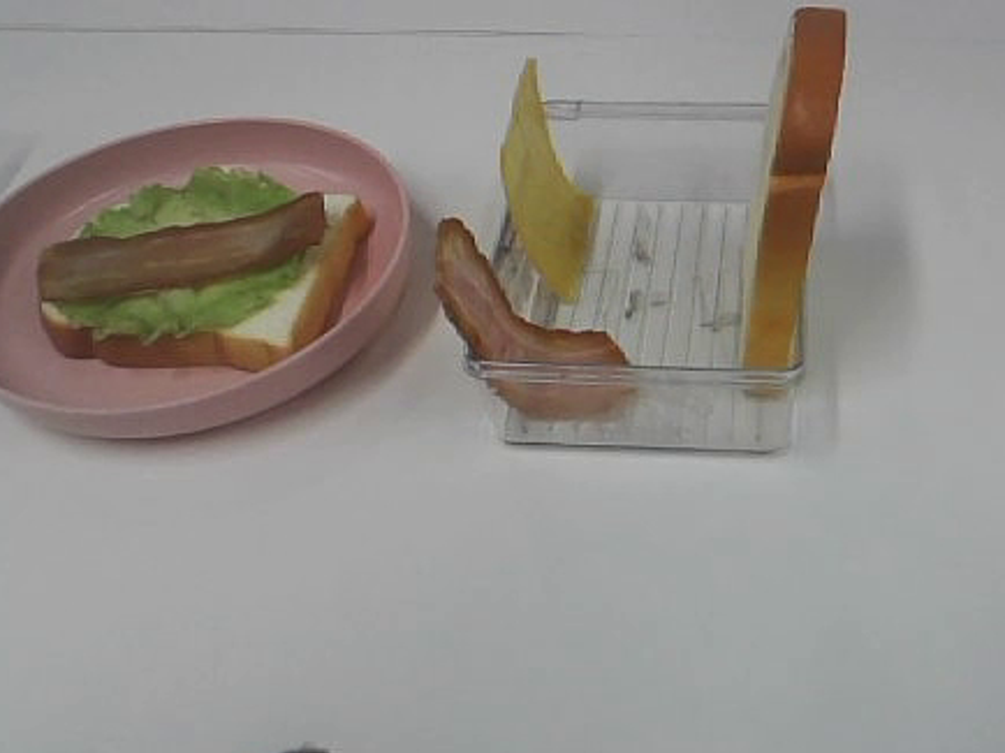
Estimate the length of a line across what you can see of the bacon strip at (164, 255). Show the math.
True size ~ 12.5 cm
Endpoints: (40, 280), (326, 224)
Size in pixels = sqrt((326 - 40)**2 + (280 - 224)**2) = 291 px
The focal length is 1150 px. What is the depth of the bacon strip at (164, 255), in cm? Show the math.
Distance from the camera = focal length * true size / size in pixels = 1150 * 12.5 / 291 = 49.4 cm
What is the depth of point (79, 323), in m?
0.500
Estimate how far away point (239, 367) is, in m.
0.508
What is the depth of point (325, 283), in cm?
52.1
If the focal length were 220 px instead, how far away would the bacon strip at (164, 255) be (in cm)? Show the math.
Distance from the camera = focal length * true size / size in pixels = 220 * 12.5 / 291 = 9.5 cm
